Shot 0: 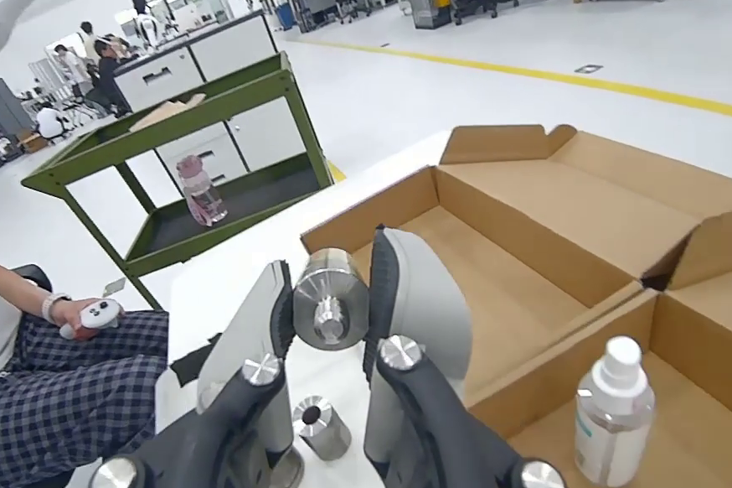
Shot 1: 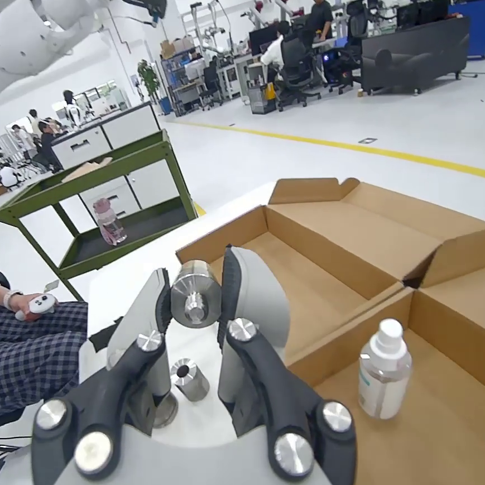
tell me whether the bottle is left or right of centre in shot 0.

right

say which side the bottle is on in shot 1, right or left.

right

